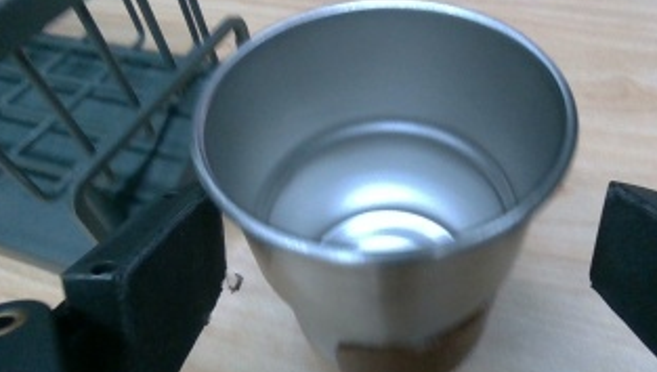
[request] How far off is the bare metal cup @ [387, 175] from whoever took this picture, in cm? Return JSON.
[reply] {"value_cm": 13.5}
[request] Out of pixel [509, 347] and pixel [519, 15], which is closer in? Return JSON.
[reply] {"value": "pixel [509, 347]"}
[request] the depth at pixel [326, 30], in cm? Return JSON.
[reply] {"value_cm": 11.9}
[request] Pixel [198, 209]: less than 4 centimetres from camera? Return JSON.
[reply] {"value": false}
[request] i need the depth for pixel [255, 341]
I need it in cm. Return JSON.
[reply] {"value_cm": 15.1}
